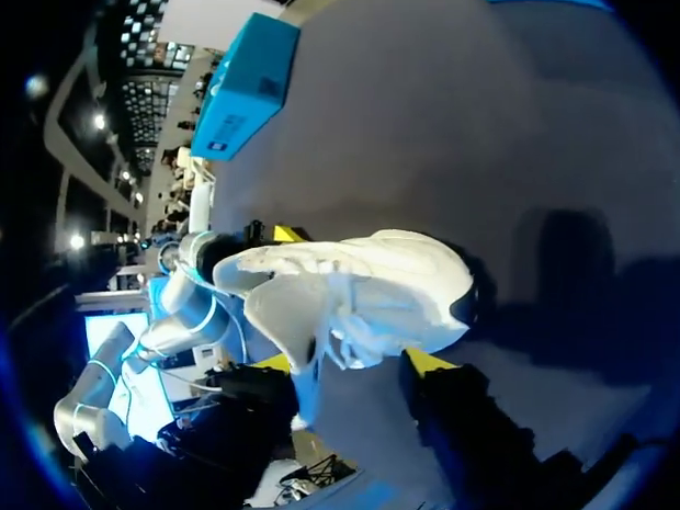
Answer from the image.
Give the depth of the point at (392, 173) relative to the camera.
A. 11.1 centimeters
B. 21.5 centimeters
B
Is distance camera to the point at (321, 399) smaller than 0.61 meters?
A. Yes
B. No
A
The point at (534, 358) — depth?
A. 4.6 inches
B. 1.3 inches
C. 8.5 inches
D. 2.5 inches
A
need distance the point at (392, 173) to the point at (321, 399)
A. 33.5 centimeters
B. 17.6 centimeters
A
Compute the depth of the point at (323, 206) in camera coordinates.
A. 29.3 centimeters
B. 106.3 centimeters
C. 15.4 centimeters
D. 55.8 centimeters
A
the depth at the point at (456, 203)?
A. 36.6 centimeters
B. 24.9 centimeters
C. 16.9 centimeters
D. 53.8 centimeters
C
